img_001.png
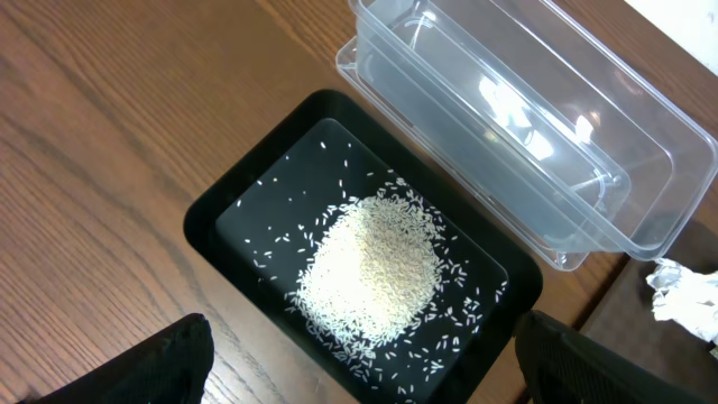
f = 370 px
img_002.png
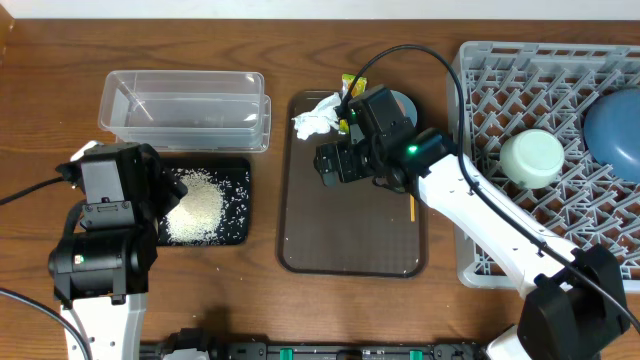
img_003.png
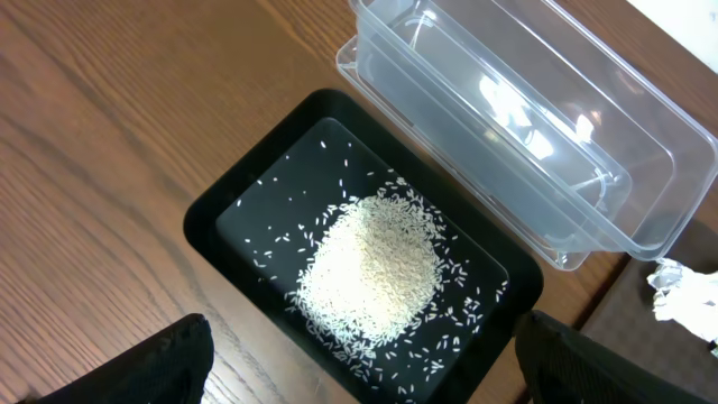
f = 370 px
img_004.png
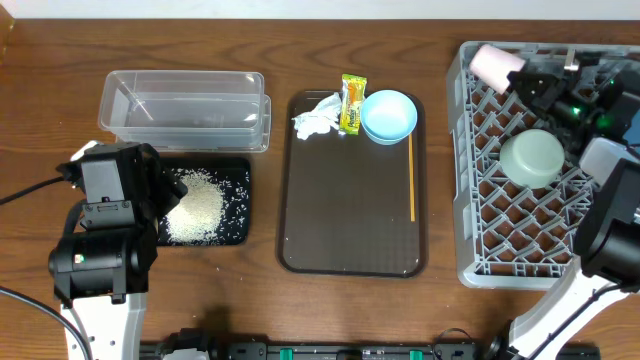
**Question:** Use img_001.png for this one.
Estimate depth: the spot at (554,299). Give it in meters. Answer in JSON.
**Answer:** {"answer_m": 0.358}

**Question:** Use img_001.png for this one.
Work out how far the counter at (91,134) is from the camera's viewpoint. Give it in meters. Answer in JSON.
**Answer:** {"answer_m": 0.338}

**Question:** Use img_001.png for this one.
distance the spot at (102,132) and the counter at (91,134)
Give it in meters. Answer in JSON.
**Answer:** {"answer_m": 0.010}

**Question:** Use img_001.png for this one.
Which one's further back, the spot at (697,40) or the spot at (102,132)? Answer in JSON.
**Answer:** {"answer": "spot at (697,40)"}

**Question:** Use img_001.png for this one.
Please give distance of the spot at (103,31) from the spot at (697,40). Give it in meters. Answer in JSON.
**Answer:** {"answer_m": 0.677}

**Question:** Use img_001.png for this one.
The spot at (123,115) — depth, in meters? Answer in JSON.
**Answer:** {"answer_m": 0.346}

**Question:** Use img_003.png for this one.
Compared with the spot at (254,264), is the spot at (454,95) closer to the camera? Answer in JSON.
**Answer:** {"answer": true}

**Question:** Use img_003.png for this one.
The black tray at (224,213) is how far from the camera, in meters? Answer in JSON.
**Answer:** {"answer_m": 0.333}

